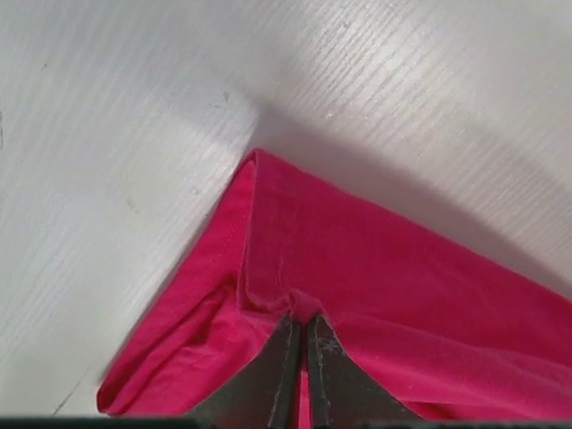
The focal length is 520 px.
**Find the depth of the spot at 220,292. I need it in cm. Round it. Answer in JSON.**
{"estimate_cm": 26}

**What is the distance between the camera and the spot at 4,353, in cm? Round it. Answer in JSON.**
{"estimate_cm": 29}

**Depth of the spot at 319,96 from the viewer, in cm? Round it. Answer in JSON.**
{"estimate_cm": 22}

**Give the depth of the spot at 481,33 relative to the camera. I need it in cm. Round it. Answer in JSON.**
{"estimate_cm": 21}

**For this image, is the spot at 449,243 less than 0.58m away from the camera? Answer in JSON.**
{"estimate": true}

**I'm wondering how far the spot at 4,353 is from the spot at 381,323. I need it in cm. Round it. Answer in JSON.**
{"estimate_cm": 21}

